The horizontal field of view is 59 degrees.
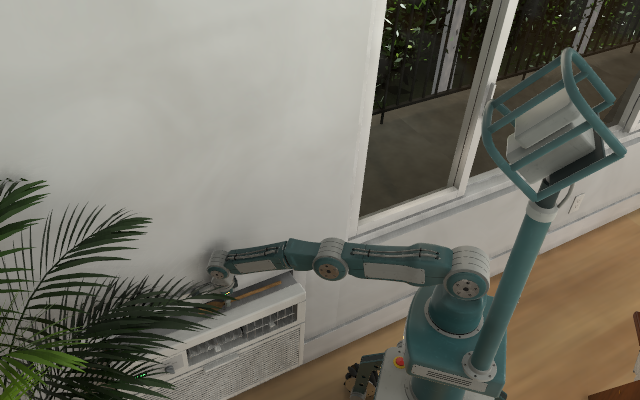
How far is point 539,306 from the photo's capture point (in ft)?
9.027

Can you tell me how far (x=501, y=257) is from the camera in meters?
2.806

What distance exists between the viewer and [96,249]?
1.264 m

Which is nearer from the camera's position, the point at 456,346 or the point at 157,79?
the point at 157,79

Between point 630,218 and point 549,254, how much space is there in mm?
657

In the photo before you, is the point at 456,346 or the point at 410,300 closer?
the point at 456,346

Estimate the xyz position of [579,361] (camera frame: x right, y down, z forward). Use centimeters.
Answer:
(114.5, 71.3, 252.2)

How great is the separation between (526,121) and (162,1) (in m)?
0.795

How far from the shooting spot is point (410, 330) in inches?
61.74

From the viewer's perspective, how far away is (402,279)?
1.532 meters

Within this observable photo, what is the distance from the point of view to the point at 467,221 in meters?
2.460

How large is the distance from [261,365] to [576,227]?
6.319ft

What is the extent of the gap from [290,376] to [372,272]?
3.400 ft

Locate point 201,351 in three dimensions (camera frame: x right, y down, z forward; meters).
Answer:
(-0.382, 0.489, 1.843)

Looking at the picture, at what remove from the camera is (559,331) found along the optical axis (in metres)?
2.643

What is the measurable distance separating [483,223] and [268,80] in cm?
141.8

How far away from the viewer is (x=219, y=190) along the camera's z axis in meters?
1.635

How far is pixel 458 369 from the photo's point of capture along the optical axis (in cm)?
148.2

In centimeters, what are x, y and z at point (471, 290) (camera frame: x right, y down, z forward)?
(38.8, 23.1, 146.2)

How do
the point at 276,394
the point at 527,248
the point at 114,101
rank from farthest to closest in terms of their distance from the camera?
the point at 276,394 → the point at 114,101 → the point at 527,248

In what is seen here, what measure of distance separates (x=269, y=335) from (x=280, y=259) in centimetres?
48.6

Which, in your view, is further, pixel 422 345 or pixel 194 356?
pixel 194 356

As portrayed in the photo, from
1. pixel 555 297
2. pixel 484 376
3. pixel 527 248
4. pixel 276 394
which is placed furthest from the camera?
pixel 555 297
